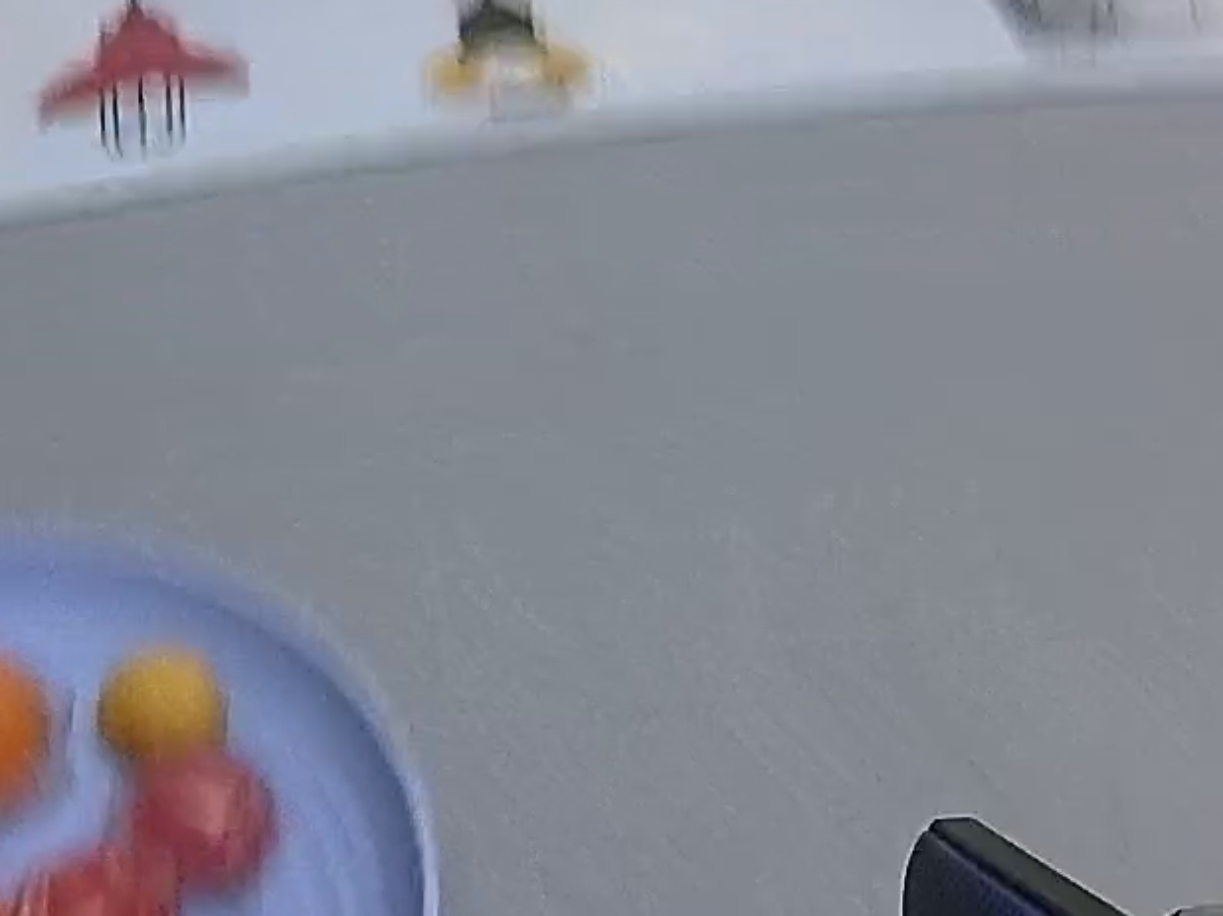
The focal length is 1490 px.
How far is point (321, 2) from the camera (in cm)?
55.9
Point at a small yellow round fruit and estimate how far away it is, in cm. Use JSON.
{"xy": [159, 707], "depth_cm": 30.3}
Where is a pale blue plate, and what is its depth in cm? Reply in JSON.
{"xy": [345, 903], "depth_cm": 27.9}
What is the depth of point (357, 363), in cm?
42.3
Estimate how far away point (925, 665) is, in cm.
32.4
